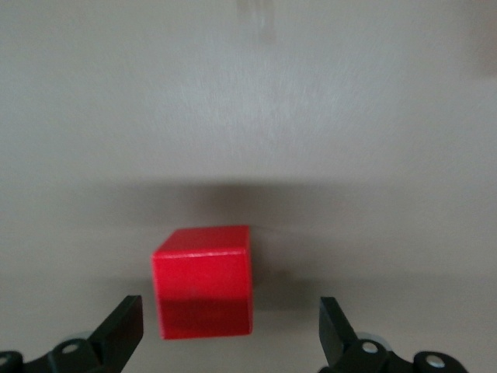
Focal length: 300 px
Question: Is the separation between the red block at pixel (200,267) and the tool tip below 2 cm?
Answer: no

